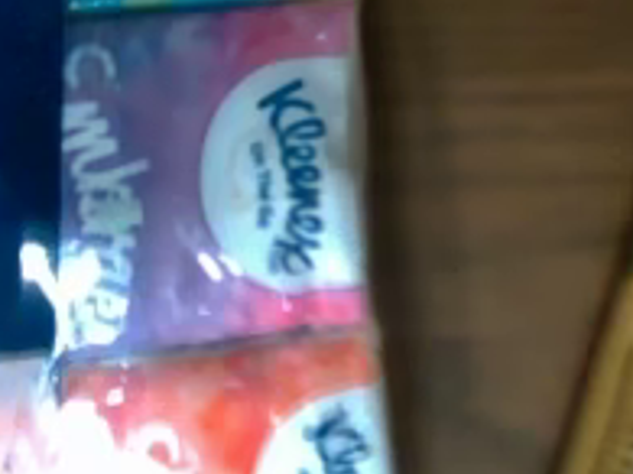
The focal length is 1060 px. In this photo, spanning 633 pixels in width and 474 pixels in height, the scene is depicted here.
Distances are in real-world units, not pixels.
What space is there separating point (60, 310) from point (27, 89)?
0.034 m

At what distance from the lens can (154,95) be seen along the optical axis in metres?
0.155

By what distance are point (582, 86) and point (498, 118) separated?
1.9 cm

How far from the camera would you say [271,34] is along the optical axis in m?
0.156

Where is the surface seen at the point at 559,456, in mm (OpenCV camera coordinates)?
(55, 49, 242)

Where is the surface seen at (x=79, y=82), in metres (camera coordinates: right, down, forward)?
(-0.035, -0.023, 0.153)

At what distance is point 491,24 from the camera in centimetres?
21.5

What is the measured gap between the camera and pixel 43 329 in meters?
0.162

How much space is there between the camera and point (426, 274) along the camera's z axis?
22.7 cm

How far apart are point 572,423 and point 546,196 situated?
0.175 feet

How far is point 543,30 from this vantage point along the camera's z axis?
0.216m

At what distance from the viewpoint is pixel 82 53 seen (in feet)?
0.501

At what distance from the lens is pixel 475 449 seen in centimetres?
23.9

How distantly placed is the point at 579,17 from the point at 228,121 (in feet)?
0.311

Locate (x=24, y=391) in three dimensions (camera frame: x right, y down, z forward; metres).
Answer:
(-0.045, 0.024, 0.165)

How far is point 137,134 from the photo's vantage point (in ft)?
0.510
